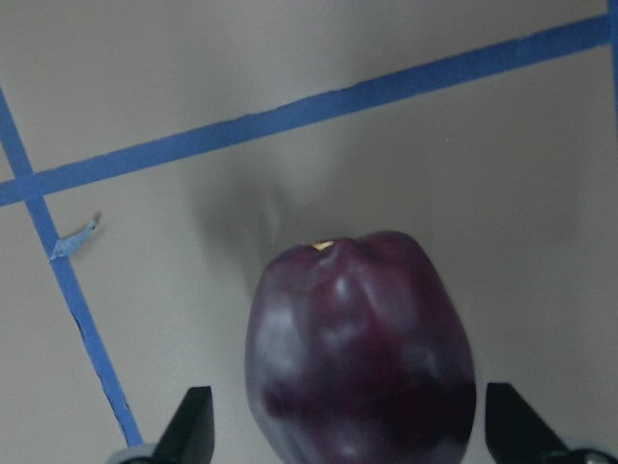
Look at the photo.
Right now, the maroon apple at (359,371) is 1.4 in from the gripper tips.
